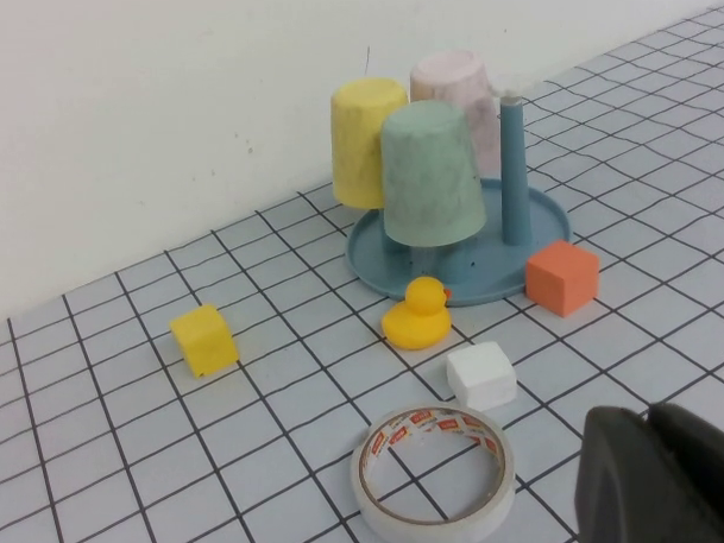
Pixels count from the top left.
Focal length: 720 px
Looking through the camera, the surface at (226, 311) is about 23.2 in away.
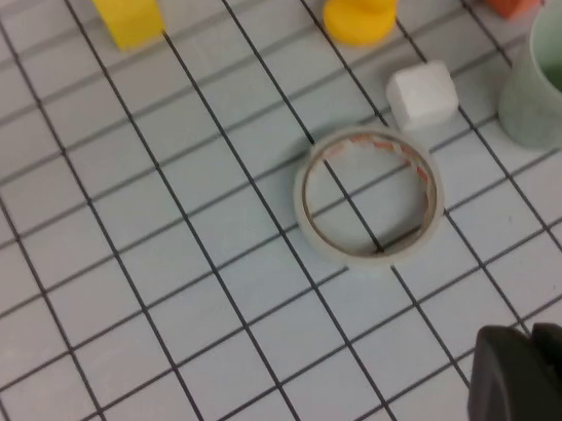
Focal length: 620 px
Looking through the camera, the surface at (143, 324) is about 14.8 in away.
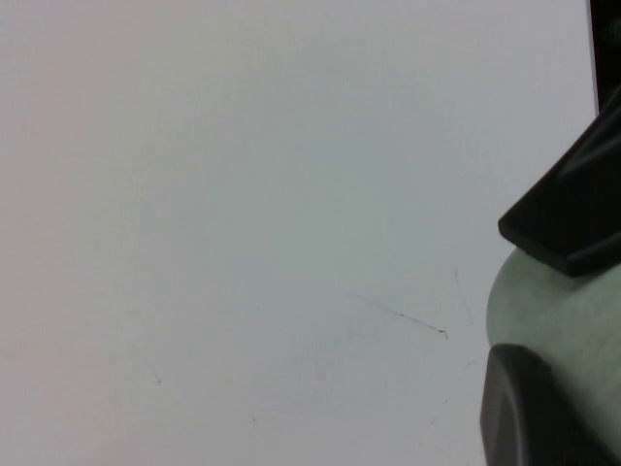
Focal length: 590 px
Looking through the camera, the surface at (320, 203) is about 20.3 in away.
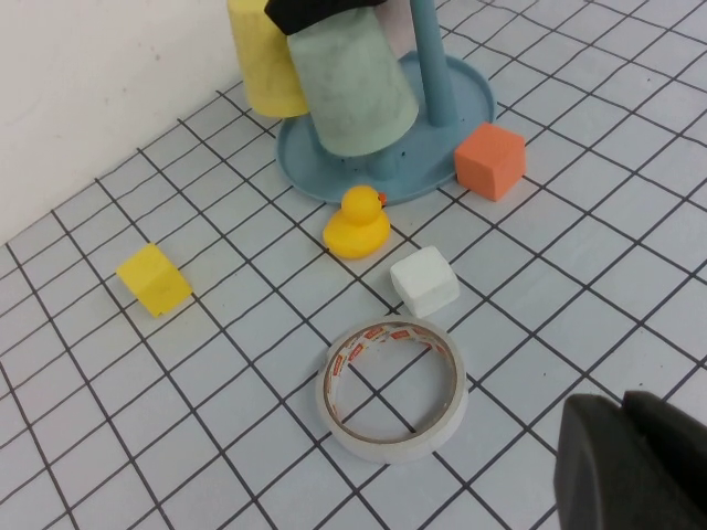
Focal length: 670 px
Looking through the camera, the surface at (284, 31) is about 17.0 in away.
